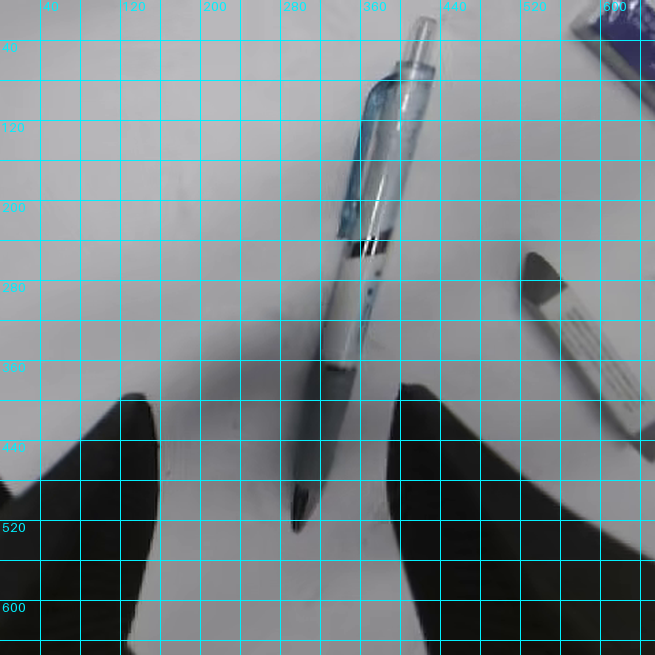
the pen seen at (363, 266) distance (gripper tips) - 6.6 centimetres.
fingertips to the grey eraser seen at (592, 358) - 10.4 centimetres.
